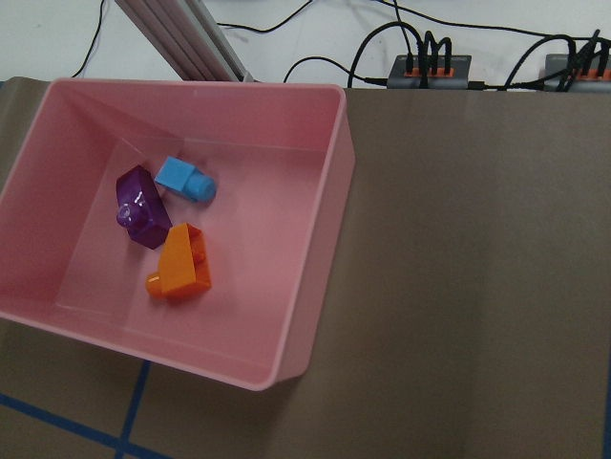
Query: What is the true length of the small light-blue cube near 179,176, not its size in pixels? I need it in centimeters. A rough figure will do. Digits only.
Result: 6
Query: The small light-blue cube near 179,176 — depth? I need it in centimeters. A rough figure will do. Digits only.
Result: 45
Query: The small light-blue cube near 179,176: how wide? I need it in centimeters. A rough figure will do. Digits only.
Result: 3
